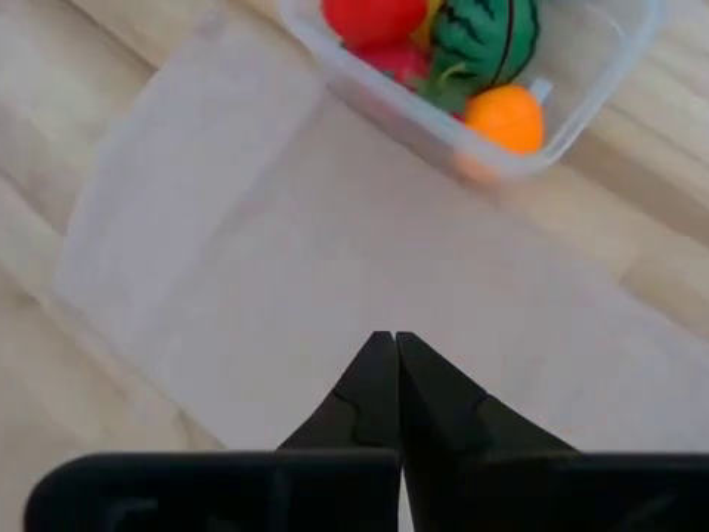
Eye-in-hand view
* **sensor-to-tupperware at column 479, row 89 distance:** 27.5 cm
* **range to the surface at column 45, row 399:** 32.5 cm
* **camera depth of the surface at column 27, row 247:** 34.7 cm
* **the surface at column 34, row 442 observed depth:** 32.1 cm
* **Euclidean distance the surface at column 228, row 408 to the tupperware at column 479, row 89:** 24.9 cm
